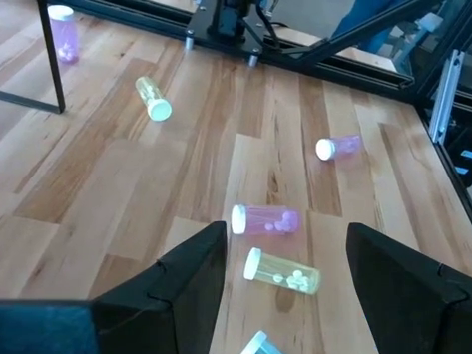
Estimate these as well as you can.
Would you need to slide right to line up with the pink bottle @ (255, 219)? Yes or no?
No.
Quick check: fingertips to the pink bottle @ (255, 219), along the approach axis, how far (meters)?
0.173 m.
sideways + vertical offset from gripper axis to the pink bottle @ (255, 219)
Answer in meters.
0.018 m to the left, 0.079 m down.
